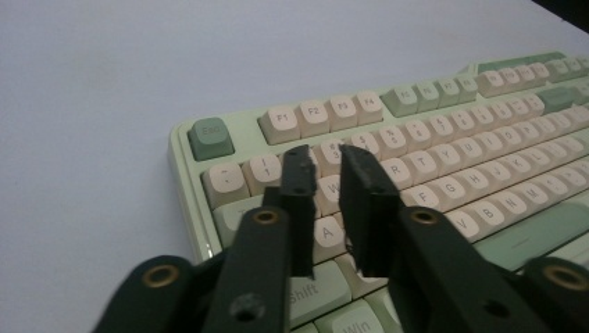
The span of the green Esc key from edge to edge is 21 mm.
